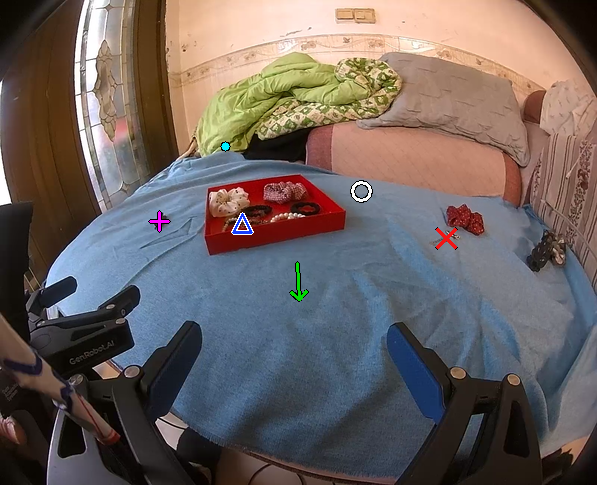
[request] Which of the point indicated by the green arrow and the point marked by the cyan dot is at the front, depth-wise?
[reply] point indicated by the green arrow
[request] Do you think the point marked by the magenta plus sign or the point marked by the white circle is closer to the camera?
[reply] point marked by the magenta plus sign
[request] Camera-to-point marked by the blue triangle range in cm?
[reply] 41.5
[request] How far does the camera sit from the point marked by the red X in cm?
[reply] 36.0
